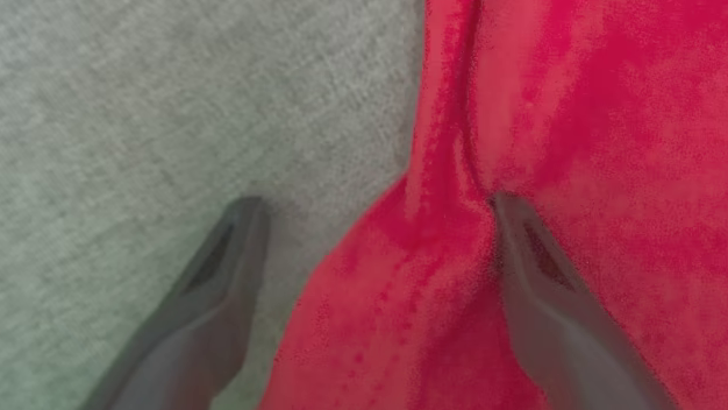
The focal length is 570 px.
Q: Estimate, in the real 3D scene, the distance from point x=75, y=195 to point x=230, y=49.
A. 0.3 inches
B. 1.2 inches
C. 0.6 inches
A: B
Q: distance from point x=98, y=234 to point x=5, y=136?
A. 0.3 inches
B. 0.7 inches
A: B
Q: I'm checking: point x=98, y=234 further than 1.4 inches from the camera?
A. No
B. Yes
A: B
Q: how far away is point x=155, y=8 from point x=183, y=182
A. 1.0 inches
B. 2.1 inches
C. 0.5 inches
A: A
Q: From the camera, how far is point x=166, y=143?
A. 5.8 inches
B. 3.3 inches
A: B
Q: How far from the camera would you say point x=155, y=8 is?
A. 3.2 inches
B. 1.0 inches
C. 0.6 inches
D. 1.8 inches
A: A
